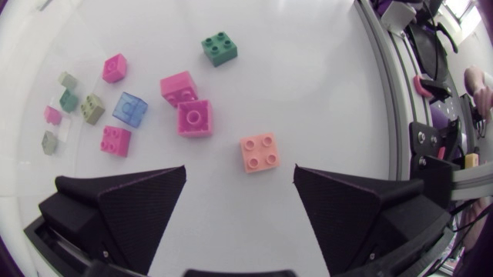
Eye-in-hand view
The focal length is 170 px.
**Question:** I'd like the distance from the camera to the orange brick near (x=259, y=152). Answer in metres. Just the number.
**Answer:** 0.152

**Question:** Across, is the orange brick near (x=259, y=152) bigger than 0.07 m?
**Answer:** no

